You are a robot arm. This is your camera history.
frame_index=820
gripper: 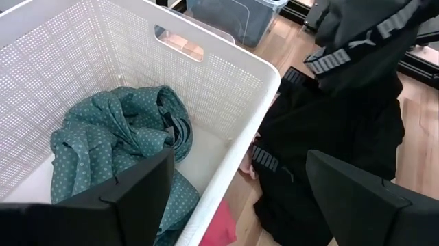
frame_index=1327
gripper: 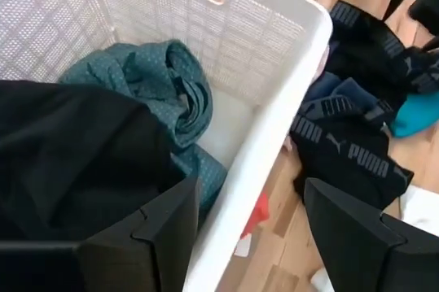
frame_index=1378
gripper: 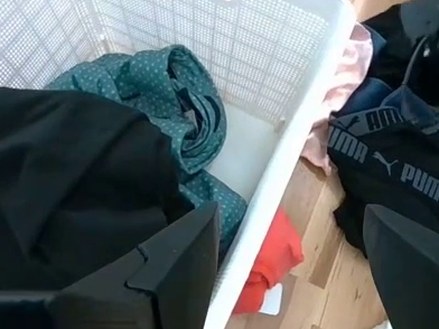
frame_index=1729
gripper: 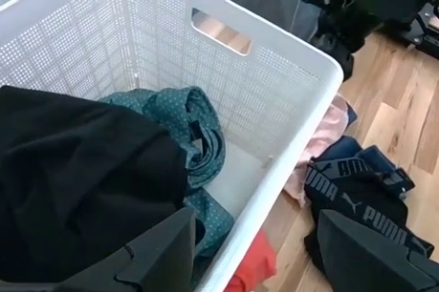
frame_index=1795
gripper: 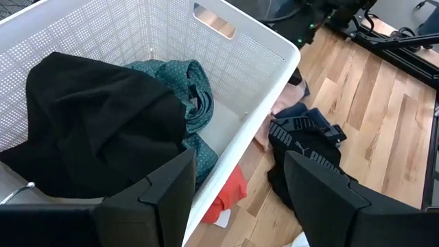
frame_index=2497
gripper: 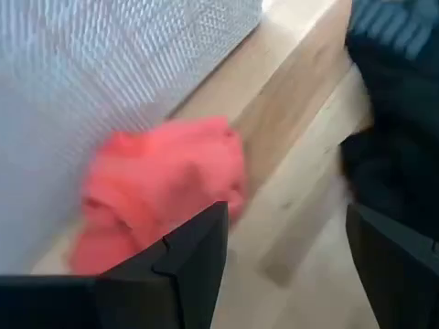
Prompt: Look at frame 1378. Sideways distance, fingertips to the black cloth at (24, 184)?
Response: Looks like 6.5 inches to the left.

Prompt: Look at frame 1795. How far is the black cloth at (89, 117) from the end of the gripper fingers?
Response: That's about 8.6 inches.

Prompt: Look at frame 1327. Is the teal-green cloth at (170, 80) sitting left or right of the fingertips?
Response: I'd say left.

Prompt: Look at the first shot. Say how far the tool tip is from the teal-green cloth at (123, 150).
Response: Looks like 11.4 inches.

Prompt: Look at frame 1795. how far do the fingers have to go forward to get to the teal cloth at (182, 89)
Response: About 13.5 inches along the axis.

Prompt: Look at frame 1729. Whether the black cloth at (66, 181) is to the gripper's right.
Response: nope

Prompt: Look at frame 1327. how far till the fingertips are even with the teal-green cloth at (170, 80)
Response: The teal-green cloth at (170, 80) is 10.7 inches ahead.

